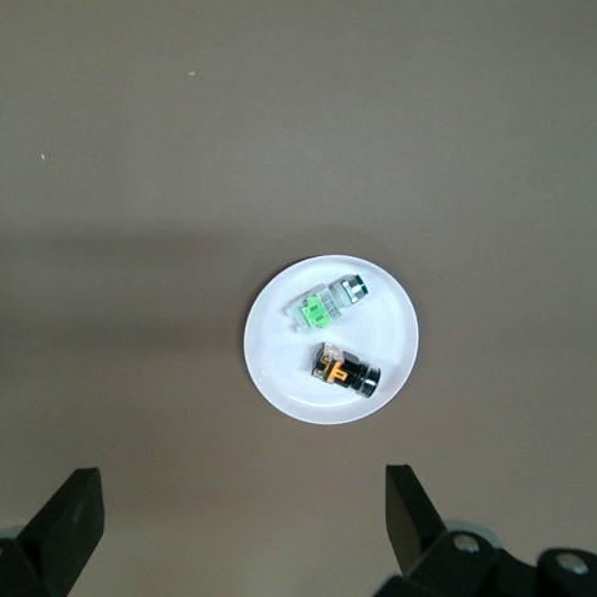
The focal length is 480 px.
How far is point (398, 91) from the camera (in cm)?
47.4
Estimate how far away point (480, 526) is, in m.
0.574
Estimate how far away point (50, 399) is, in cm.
51.8
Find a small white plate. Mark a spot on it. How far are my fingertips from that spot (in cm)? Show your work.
Where the fingertips would meet: pixel (243, 475), depth ≈ 16.4 cm
Small white plate: pixel (378, 328), depth ≈ 51.5 cm
Ahead = object depth - fingertip depth = 51.5 - 16.4 = 35.1 cm
Right of the fingertips ≈ 12.1 cm
Down from the fingertips ≈ -2.9 cm
Straight-line distance = √(ahead² + right² + down²) = √(35.1² + 12.1² + (-2.9)²) = 37.2 cm
